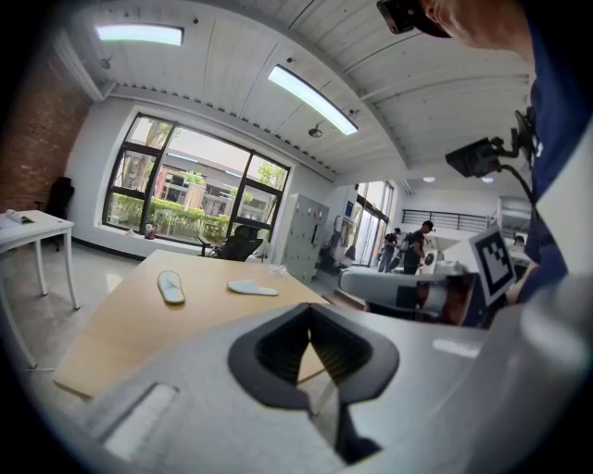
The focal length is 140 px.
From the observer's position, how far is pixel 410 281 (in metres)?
0.094

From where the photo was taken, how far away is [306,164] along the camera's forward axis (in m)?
2.883

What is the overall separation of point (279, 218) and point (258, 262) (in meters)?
1.029

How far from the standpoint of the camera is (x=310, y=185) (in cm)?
317.0

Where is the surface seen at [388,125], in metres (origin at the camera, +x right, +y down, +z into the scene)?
(1.178, -1.468, 1.408)

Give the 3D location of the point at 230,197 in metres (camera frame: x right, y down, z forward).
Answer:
(-1.442, -0.733, 2.590)

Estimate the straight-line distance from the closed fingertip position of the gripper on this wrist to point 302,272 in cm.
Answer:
284.7

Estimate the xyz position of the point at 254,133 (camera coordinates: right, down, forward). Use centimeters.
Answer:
(-85.8, -182.6, 214.1)

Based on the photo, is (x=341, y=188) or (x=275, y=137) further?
(x=341, y=188)

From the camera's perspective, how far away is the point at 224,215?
8.511 ft

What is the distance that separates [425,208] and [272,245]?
5496 millimetres

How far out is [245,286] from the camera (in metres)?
0.660

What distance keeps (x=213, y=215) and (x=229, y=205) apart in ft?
1.233

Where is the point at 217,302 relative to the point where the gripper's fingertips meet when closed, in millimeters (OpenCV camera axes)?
(-345, 222, 364)

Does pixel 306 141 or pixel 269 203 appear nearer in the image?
pixel 306 141

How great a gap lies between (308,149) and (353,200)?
86.73 inches

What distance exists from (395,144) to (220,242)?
3499 millimetres

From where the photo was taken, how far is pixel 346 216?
4.019 metres

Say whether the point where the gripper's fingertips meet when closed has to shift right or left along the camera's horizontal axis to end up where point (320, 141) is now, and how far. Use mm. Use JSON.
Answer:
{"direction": "right", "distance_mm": 336}

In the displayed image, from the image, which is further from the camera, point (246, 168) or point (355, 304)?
point (246, 168)

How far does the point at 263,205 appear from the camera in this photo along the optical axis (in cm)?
296.0

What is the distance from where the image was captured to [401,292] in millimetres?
96

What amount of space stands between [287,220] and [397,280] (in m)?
2.571

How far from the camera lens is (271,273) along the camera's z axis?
1008 millimetres

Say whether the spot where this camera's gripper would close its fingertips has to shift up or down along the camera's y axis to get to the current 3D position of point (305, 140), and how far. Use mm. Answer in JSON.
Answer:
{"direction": "up", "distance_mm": 1828}
